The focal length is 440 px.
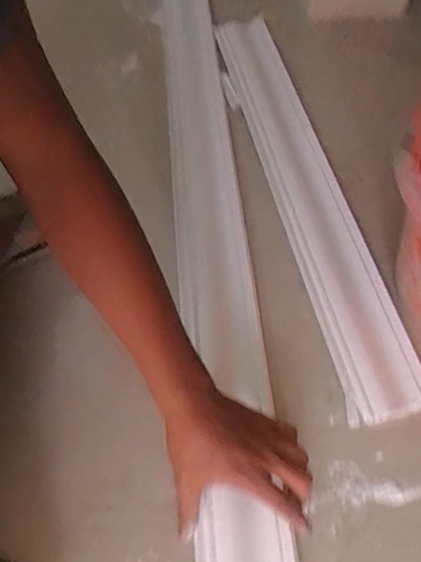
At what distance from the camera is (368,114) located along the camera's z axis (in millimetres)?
832

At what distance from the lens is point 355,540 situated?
1.294 feet

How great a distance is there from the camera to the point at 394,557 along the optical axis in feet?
1.27

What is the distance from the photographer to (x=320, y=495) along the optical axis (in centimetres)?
41.9

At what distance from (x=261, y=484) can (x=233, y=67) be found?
0.78m

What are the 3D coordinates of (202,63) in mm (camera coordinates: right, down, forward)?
(-10, -403, 892)

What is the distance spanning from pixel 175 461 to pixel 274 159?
1.594 feet

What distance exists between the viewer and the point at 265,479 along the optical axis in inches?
14.85

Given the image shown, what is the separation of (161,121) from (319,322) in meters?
0.46

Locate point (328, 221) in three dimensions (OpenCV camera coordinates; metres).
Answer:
(0.167, -0.081, 0.625)

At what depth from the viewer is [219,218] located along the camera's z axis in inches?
24.49

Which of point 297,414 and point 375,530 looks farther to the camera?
point 297,414

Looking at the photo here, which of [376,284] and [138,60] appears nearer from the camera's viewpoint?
[376,284]

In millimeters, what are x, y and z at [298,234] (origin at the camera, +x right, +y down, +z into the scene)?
(122, -62, 612)

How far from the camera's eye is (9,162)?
374 millimetres

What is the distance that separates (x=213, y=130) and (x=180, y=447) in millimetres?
538

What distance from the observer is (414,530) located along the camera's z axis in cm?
39.4

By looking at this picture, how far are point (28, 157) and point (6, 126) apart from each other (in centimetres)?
2.4

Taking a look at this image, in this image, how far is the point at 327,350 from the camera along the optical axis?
51.4cm

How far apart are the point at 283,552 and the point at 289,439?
10.0 centimetres

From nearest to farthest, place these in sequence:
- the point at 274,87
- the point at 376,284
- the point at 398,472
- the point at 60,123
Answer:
the point at 60,123 → the point at 398,472 → the point at 376,284 → the point at 274,87

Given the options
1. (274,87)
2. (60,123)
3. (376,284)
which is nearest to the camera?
(60,123)

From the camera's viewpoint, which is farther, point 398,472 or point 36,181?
point 398,472
